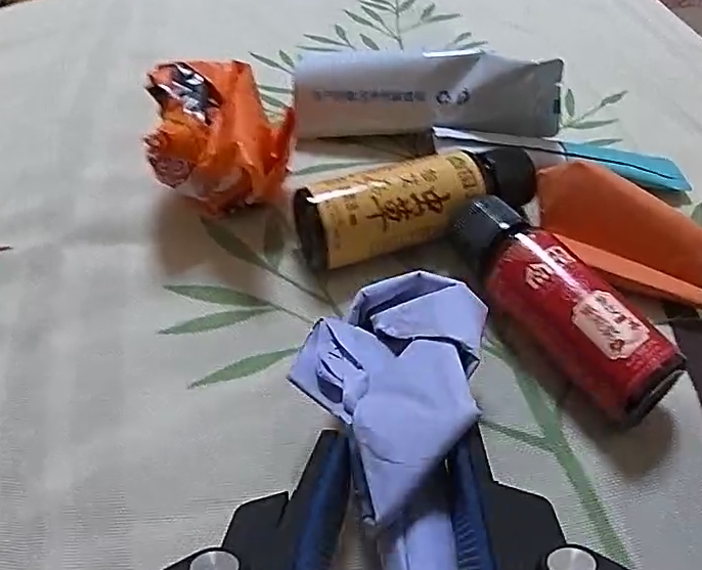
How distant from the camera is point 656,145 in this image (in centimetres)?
22.4

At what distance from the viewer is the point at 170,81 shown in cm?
17.4

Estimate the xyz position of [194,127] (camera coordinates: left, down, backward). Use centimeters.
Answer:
(4.3, -4.3, -16.6)

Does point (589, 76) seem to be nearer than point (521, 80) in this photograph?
No

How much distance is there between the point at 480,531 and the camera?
3.42 inches

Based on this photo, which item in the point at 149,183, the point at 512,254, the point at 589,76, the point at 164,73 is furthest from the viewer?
the point at 589,76

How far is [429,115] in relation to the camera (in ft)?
0.66

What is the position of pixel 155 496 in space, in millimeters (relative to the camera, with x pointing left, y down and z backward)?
(44, 47, -130)

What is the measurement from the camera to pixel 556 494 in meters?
0.13

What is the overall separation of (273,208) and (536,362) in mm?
91

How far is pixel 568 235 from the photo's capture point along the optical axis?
0.18 meters

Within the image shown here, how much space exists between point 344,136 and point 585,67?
0.426 feet

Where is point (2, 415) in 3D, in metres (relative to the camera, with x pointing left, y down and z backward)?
(0.090, 0.033, -0.142)

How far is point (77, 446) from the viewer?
0.450ft

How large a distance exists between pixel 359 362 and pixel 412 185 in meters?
0.06

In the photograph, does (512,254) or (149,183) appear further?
(149,183)

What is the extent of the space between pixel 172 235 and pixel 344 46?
0.438 feet

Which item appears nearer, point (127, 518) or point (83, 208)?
point (127, 518)

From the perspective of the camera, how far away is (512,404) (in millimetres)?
147

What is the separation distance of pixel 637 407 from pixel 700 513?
0.107 ft

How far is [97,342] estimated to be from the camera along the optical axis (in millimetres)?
158

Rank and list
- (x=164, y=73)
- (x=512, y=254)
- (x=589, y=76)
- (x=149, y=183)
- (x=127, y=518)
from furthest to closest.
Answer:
1. (x=589, y=76)
2. (x=149, y=183)
3. (x=164, y=73)
4. (x=512, y=254)
5. (x=127, y=518)

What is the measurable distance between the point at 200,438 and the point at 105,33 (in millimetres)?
238
